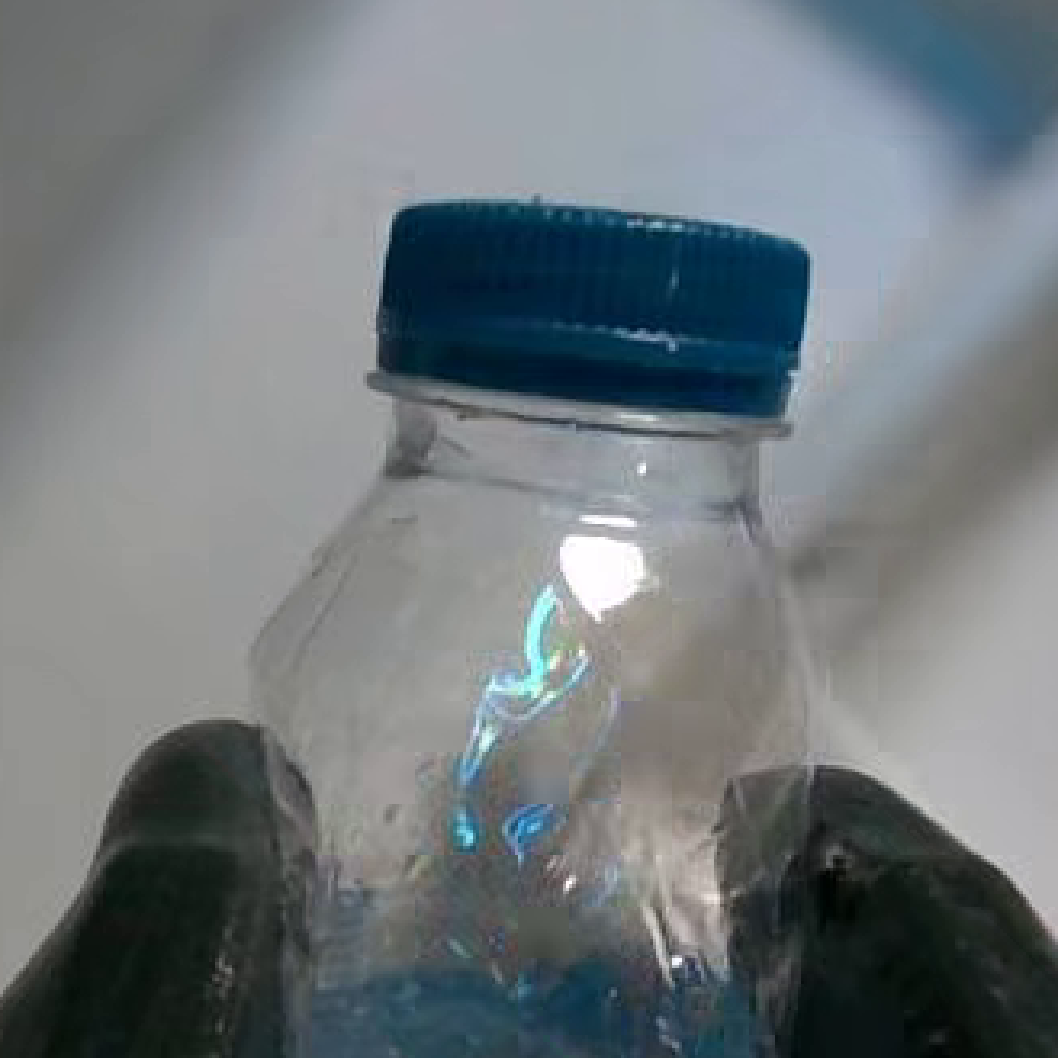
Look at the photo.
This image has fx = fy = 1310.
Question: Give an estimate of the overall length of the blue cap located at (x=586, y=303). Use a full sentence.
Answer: In the real world, the longest dimension of the blue cap located at (x=586, y=303) is about 28 millimeters.

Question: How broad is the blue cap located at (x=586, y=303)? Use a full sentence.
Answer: In reality, the blue cap located at (x=586, y=303) is 11 millimeters wide.

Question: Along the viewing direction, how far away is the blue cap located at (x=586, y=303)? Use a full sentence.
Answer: The blue cap located at (x=586, y=303) lies at roughly 76 millimeters from the camera.

